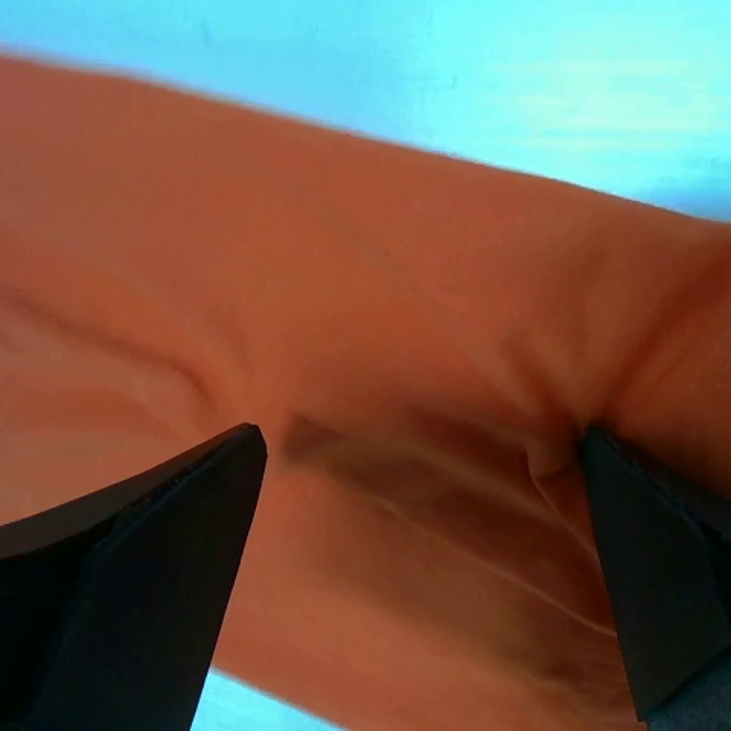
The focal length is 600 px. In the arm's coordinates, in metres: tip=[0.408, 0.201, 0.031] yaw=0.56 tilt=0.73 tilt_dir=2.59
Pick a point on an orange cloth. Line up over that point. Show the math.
Orange cloth: pixel (189, 267)
Spot straight below the gripper: (426, 438)
Error right in the picture: about -0.072 m
Error up in the picture: about 0.041 m
Picture right, in the arm's axes = (cos(yaw), sin(yaw)) = (cos(0.56), sin(0.56)) = (0.847, 0.531)
Picture up, in the arm's axes = (-sin(yaw), cos(yaw)) = (-0.531, 0.847)
Move = error right * picture right + error up * picture up = -0.072 * (0.847, 0.531) + 0.041 * (-0.531, 0.847) = (-0.083, -0.004) m
Goal = tip + move = (0.408, 0.201) + (-0.083, -0.004) = (0.325, 0.197) m
Distance to move = sqrt((-0.083)^2 + (-0.004)^2) = 0.083 m
Lined up before moving (within 0.02 m)? 0.083 >= 0.02, so no
